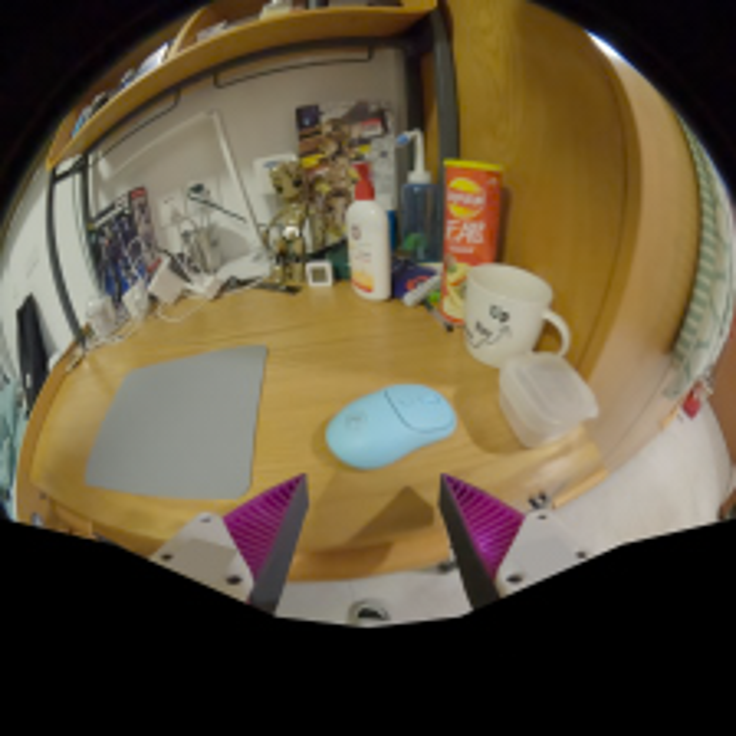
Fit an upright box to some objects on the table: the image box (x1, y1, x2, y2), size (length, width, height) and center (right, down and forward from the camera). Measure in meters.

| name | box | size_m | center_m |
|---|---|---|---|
| clear plastic container | [499, 352, 598, 447] | [0.082, 0.080, 0.045] | [0.159, 0.033, 0.223] |
| light blue computer mouse | [325, 384, 457, 470] | [0.103, 0.052, 0.032] | [0.019, 0.049, 0.229] |

